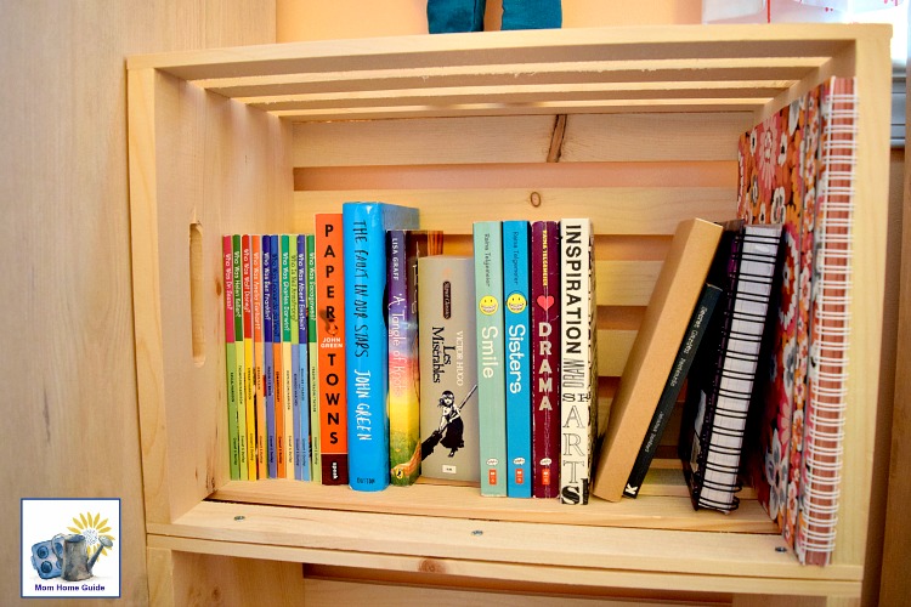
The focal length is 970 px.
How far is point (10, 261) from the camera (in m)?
0.594
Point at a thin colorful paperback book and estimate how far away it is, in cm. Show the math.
Location: (545, 357)
Opposite edges: (545, 221), (545, 495)
Apparent size = 495 - 221 = 274 px
Actual size ≈ 19.0 cm
Distance = focal length × actual size / apparent size = 970 × 19.0 / 274 = 67.3 cm
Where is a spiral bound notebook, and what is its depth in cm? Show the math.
Location: (827, 325)
Opposite edges: (816, 562), (842, 78)
Apparent size = √((842 - 816)² + (562 - 78)²) = 485 px
Actual size ≈ 28.8 cm
Distance = focal length × actual size / apparent size = 970 × 28.8 / 485 = 57.6 cm
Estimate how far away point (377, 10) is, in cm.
84.7
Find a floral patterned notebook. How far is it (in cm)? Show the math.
Location: (785, 392)
Opposite edges: (796, 101), (799, 556)
Apparent size = √((799 - 796)² + (556 - 101)²) = 455 px
Actual size ≈ 29.0 cm
Distance = focal length × actual size / apparent size = 970 × 29.0 / 455 = 61.8 cm
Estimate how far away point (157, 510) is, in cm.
67.1
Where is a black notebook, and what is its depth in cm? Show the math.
Location: (728, 362)
Opposite edges: (701, 508), (754, 226)
Apparent size = √((754 - 701)² + (508 - 226)²) = 287 px
Actual size ≈ 18.9 cm
Distance = focal length × actual size / apparent size = 970 × 18.9 / 287 = 63.9 cm
